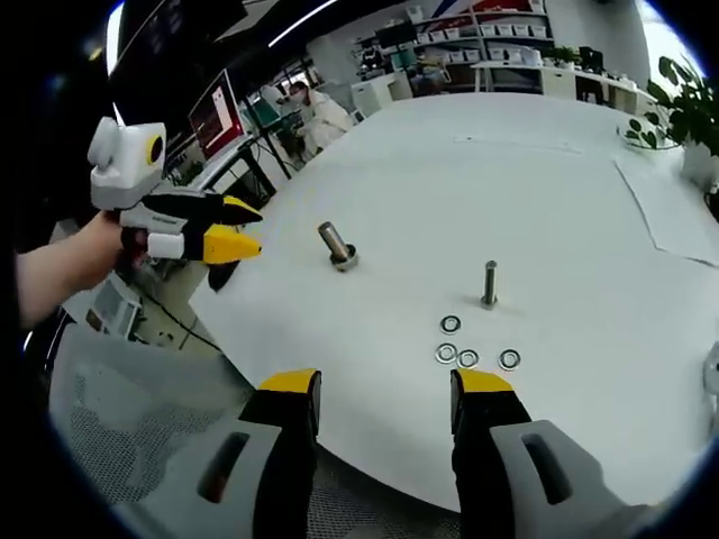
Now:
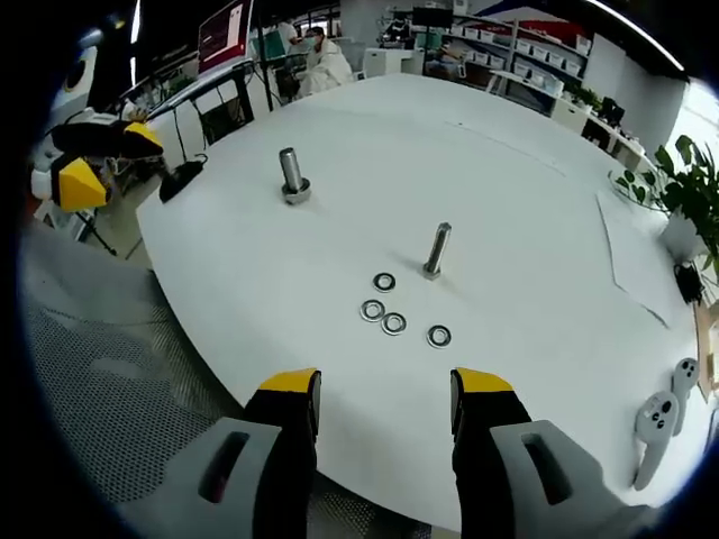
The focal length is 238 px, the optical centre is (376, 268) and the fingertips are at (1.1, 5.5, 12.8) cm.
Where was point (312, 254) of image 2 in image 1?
[377, 314]
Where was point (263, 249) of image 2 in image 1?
[330, 321]
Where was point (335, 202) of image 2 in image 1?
[381, 259]
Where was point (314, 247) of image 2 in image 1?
[376, 308]
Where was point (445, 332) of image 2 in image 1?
[514, 355]
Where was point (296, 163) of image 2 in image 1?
[336, 234]
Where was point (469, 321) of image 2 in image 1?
[533, 338]
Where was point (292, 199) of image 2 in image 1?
[343, 266]
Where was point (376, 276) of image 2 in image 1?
[442, 321]
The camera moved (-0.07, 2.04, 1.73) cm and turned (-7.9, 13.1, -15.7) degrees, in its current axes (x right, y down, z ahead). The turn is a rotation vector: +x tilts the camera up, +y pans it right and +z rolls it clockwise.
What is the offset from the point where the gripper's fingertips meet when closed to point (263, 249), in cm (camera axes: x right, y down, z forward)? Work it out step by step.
In image 1: (330, 321)
Lens distortion: too large to triangulate
Depth by eye ≈ 23.0 cm
Right of the camera ≈ -11.9 cm
Down from the camera ≈ -2.0 cm
Offset = (right, down, depth) - fingertips = (-11.9, -2.0, 23.0) - (1.1, 5.5, 12.8) = (-13.0, -7.5, 10.2) cm
If I closed now, would that point be between the fingertips? no
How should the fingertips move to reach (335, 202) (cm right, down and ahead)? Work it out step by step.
In image 1: (381, 259)
Lens distortion: too large to triangulate
Depth by eye ≈ 26.9 cm
Right of the camera ≈ -4.9 cm
Down from the camera ≈ -7.7 cm
Offset = (right, down, depth) - fingertips = (-4.9, -7.7, 26.9) - (1.1, 5.5, 12.8) = (-6.0, -13.2, 14.1) cm
If I closed now, would that point be between the fingertips? no
